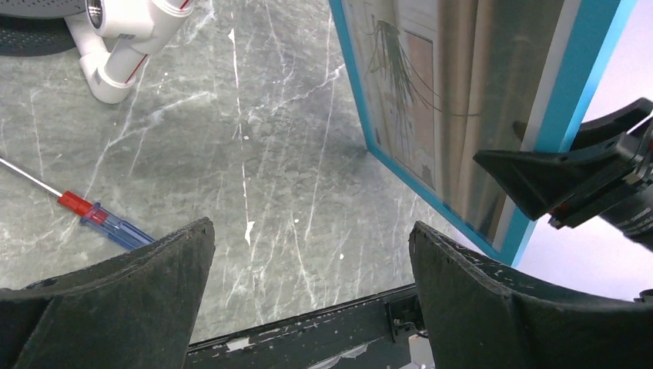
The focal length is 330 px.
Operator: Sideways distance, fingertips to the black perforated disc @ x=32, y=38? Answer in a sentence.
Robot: Taken left-right from the claw, the black perforated disc @ x=32, y=38 is located 283 millimeters to the left.
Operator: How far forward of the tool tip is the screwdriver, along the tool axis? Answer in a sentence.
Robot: The along-axis distance from the fingertips to the screwdriver works out to 87 millimeters.
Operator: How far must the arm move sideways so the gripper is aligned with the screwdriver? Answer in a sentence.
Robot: Lining my fingers up with the screwdriver takes a sideways move of 197 millimeters to the left.
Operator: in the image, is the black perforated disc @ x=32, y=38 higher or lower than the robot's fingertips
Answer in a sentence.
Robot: In the image, the black perforated disc @ x=32, y=38 appears higher than the robot's fingertips.
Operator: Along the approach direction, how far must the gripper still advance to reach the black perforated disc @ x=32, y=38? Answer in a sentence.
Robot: Measured along the approach axis, the fingertips are short of the black perforated disc @ x=32, y=38 by 233 millimeters.
